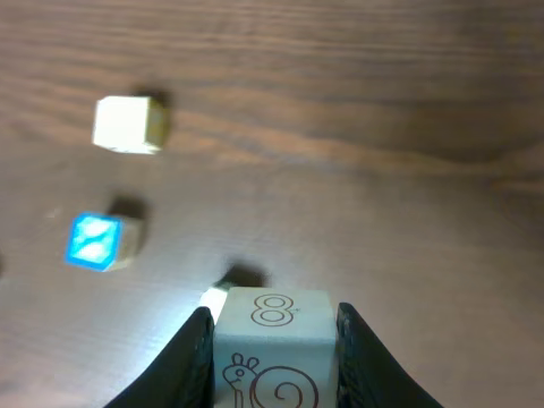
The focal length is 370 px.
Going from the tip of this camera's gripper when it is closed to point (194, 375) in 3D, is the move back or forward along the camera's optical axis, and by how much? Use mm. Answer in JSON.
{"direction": "back", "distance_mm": 25}

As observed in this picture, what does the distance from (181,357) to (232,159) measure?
19.4 centimetres

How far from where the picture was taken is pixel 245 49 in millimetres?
255

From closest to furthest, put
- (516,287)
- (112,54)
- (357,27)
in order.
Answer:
(516,287) < (357,27) < (112,54)

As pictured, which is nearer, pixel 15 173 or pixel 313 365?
pixel 313 365

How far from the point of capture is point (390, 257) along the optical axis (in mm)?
235

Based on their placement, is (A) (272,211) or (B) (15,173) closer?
(A) (272,211)

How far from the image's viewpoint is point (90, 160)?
266 mm

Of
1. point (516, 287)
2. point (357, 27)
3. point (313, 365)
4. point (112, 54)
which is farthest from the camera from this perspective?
point (112, 54)

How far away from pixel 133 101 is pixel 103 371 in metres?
0.187

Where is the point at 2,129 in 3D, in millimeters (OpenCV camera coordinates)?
(-207, -57, 277)

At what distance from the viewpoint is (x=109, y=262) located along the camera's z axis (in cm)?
22.8

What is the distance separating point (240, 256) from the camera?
0.248m

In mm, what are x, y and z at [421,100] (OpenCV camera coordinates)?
(97, -67, 238)

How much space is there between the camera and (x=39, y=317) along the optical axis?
0.871ft

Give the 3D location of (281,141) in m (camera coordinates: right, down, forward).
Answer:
(0.006, -0.043, 0.248)

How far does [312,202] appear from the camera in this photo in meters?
0.244

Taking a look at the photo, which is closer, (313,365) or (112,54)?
(313,365)

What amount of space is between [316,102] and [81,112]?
17.3cm

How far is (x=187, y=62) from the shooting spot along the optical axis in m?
0.260

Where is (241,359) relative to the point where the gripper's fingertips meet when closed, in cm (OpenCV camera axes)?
(-0.6, 0.0, -1.3)

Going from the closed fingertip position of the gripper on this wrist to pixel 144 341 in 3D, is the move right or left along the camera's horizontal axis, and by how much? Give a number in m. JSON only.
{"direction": "left", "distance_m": 0.087}

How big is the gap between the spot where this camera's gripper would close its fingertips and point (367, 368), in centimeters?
3.4

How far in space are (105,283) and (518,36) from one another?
321mm

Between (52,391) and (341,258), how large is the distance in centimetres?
22.7

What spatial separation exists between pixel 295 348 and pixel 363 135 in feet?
0.610

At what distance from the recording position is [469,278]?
0.750 feet
